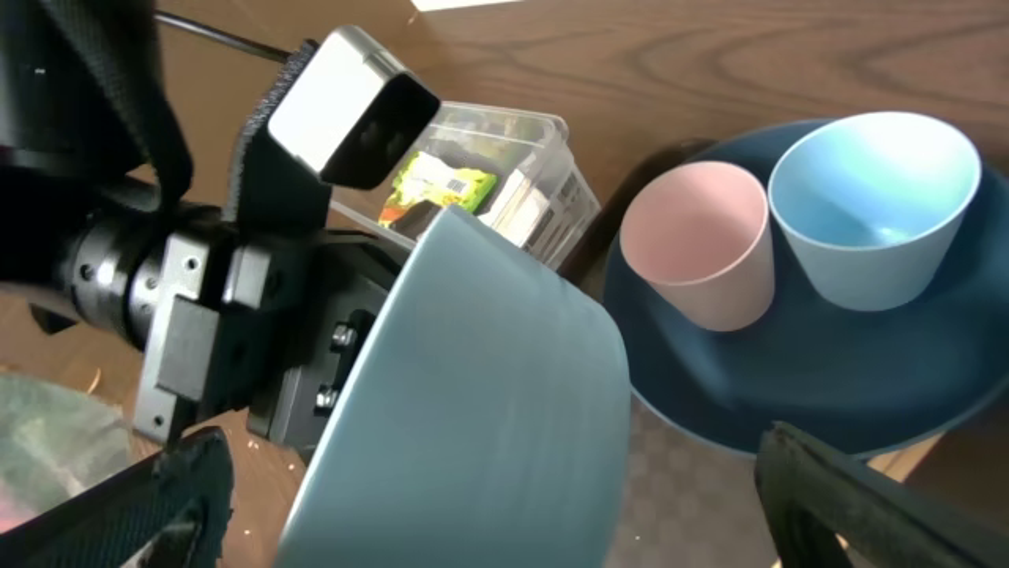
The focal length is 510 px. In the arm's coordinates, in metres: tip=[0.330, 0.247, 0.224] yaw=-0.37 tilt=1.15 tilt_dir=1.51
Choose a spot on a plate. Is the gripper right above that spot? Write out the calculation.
Plate: at (877, 377)
Where the gripper would land: (498, 469)
Offset right in the picture ≈ 0.082 m
Offset up in the picture ≈ 0.085 m
Picture right, in the arm's axes = (cos(yaw), sin(yaw)) = (cos(-0.37), sin(-0.37)) = (0.932, -0.362)
Picture up, in the arm's axes = (-sin(yaw), cos(yaw)) = (0.362, 0.932)
Move = offset right × picture right + offset up × picture up = 0.082 × (0.932, -0.362) + 0.085 × (0.362, 0.932) = (0.107, 0.050) m
Target = tip + move = (0.330, 0.247) + (0.107, 0.050) = (0.437, 0.297) m
Distance to move = √(0.107² + 0.050²) = 0.118 m
Lined up (within 0.02 m)? 0.118 ≥ 0.02, so no
